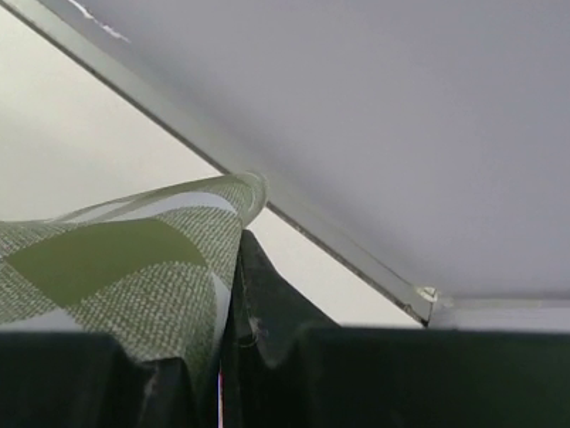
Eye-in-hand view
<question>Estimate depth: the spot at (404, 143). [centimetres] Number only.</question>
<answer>41.6</answer>
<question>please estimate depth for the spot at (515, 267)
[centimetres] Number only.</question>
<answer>53.3</answer>
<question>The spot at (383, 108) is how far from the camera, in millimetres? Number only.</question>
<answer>388</answer>
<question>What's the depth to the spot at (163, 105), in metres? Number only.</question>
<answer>0.420</answer>
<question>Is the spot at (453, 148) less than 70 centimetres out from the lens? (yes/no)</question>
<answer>yes</answer>
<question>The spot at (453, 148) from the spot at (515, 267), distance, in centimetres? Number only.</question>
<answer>18.2</answer>
